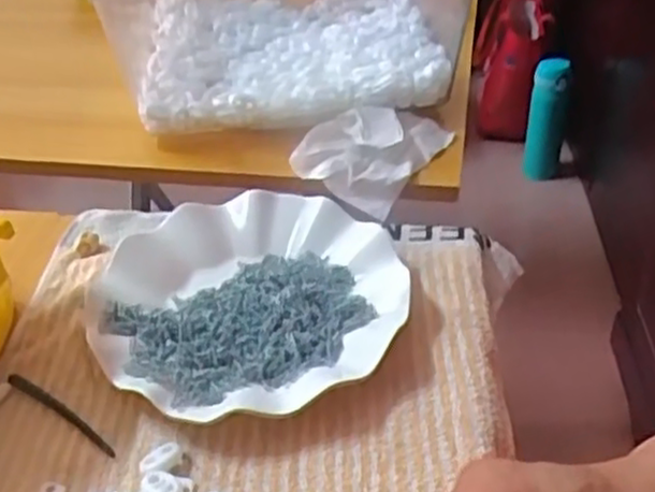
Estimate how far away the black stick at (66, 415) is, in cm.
41.1
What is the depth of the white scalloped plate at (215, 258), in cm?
45.8
